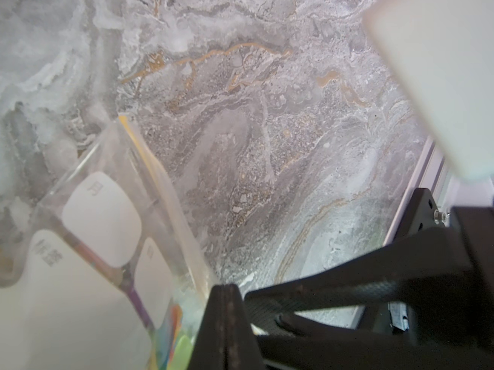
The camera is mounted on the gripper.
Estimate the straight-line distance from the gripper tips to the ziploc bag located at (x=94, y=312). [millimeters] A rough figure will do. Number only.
44

